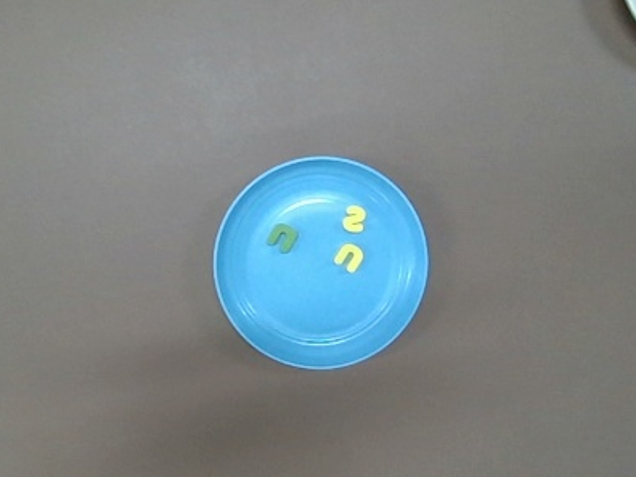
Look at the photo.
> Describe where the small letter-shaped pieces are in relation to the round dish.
The small letter-shaped pieces are on the blue plate.
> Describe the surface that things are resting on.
A plain brownish-grey surface
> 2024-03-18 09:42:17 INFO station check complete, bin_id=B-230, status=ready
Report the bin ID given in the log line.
B-230
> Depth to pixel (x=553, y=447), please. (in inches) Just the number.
25.1
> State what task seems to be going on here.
It looks like small letter-shaped pieces are being picked from or placed on a plate.
